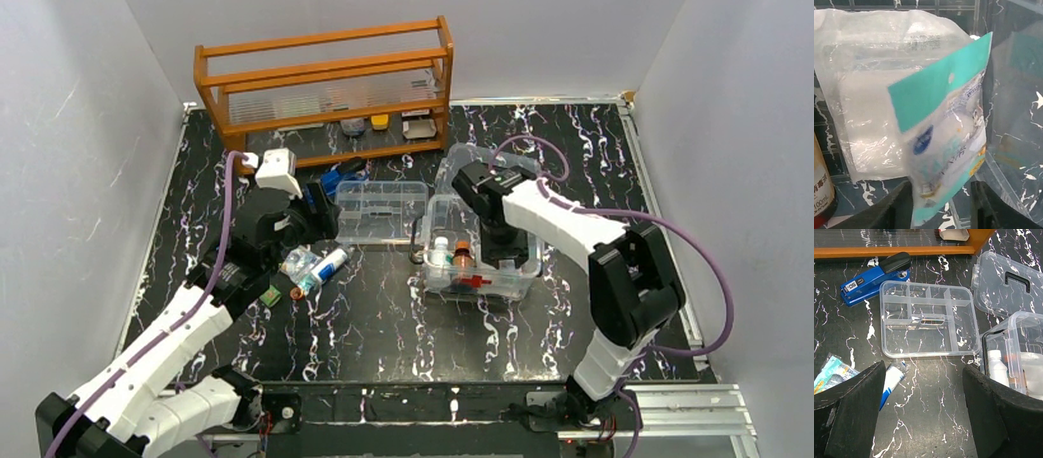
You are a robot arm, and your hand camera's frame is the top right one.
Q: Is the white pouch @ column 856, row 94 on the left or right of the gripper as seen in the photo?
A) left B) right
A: A
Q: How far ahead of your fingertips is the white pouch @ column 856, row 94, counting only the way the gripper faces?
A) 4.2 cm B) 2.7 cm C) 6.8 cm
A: A
